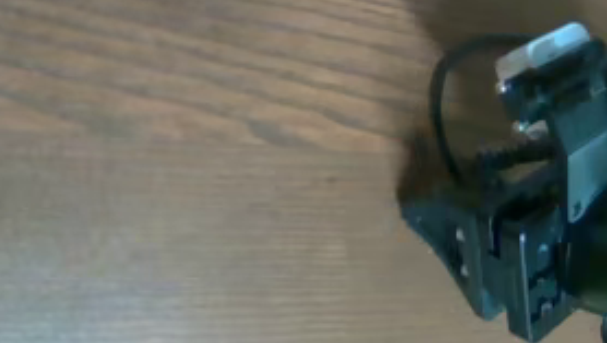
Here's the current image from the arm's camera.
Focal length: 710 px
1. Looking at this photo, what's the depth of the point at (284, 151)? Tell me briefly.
About 37.6 centimetres.
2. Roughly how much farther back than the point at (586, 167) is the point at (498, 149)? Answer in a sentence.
It's 10.6 centimetres farther away.
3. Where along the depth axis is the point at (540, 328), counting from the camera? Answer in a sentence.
The camera is 32.4 centimetres from the point at (540, 328).
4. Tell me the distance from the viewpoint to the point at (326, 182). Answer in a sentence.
It's about 38.4 centimetres away.
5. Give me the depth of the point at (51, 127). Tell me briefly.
33.1 centimetres from the camera.
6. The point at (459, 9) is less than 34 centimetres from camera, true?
No.
